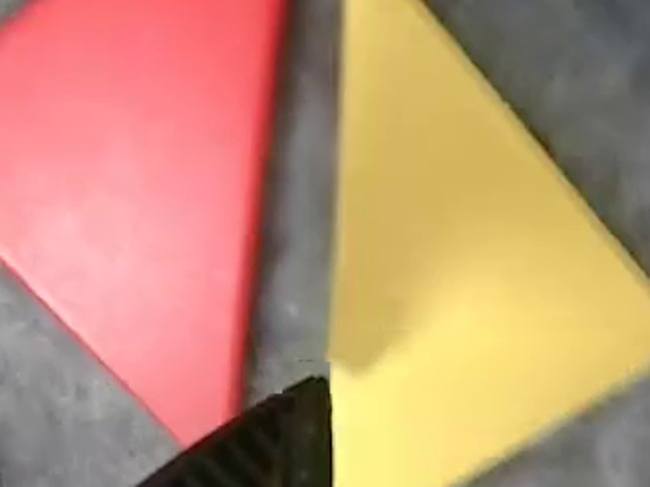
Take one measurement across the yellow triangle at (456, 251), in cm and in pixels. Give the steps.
True size ≈ 4.3 cm
Opposite edges: (334, 247), (632, 259)
Size in the image = √((632 - 334)² + (259 - 247)²) = 298 px
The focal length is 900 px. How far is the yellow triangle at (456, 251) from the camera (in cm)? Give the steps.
Distance = focal length × true size / size in the image = 900 × 4.3 / 298 = 13.0 cm
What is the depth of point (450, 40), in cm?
11.7
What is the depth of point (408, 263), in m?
0.132
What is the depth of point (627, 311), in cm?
13.1
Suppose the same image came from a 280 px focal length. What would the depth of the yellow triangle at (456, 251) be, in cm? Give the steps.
Distance = focal length × true size / size in the image = 280 × 4.3 / 298 = 4.0 cm
